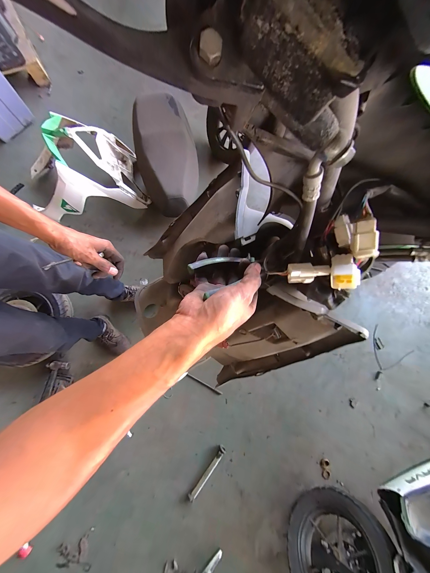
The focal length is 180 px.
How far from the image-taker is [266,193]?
1.197ft

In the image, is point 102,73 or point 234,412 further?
point 102,73

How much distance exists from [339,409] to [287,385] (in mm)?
352

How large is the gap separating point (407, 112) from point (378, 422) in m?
1.526

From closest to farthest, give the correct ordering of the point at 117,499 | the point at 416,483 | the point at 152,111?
the point at 416,483 < the point at 117,499 < the point at 152,111

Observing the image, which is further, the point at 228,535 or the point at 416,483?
the point at 228,535

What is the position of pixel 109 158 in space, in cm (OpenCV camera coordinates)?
(-57.4, -69.7, 99.5)

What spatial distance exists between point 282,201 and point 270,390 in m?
1.079

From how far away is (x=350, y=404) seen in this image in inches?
42.95

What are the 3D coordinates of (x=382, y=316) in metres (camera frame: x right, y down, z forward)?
(1.131, 0.204, 1.241)

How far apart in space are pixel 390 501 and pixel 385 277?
1183 mm

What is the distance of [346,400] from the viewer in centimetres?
109.0

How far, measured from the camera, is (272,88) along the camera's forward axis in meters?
0.089

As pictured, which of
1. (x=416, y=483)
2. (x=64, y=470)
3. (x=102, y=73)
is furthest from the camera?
(x=102, y=73)

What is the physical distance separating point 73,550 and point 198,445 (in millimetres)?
698

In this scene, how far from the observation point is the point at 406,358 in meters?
1.172

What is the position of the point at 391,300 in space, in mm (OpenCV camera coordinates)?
(1212, 93, 1261)

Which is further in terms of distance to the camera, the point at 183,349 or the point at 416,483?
the point at 416,483

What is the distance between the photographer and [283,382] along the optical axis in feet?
3.530

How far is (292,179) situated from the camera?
0.208 m

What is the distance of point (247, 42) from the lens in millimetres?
80

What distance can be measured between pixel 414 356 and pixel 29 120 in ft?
9.601

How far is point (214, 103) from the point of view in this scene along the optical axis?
10.3 centimetres
